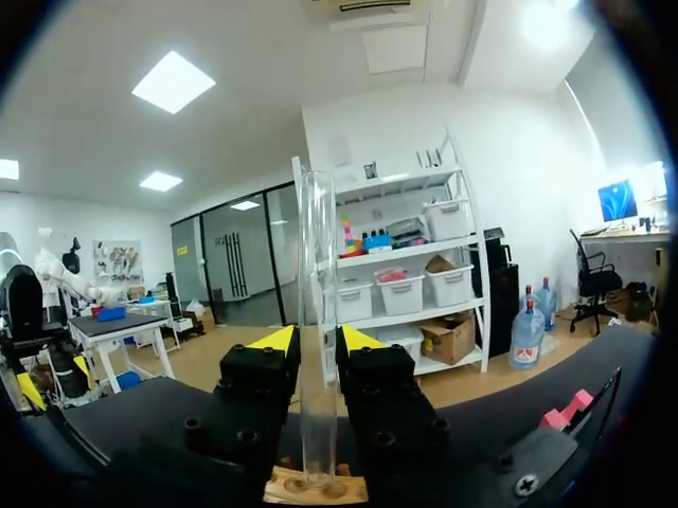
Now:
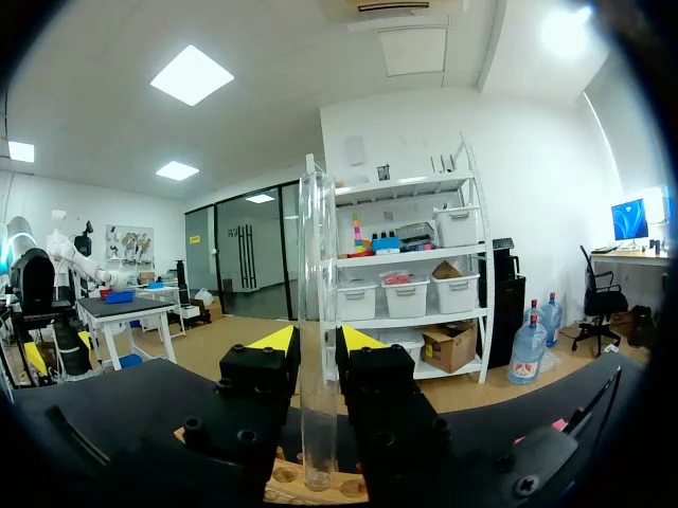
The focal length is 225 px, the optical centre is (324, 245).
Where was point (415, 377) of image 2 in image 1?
[417, 373]
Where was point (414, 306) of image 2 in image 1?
[411, 302]
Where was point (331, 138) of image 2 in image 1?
[314, 139]
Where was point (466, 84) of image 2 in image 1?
[447, 79]
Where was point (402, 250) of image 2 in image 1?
[393, 247]
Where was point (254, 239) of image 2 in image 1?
[242, 247]
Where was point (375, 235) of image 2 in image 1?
[365, 234]
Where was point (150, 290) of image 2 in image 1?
[142, 305]
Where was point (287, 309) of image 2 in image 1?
[280, 315]
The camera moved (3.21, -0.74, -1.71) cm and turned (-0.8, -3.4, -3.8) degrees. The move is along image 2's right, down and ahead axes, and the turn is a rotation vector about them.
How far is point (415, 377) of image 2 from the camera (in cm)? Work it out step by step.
In image 1: (417, 373)
Lens distortion: too large to triangulate
Depth: about 123.2 cm
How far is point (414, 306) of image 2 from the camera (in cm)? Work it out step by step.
In image 1: (411, 302)
Lens distortion: too large to triangulate
Depth: about 127.2 cm
